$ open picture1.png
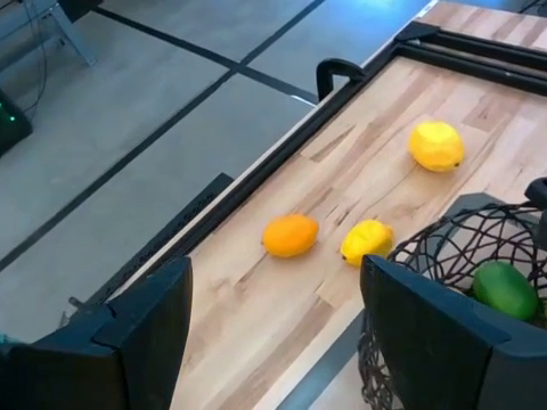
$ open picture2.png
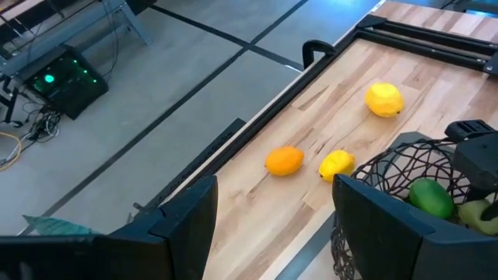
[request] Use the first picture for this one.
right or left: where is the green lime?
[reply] right
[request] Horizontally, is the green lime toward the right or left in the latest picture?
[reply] right
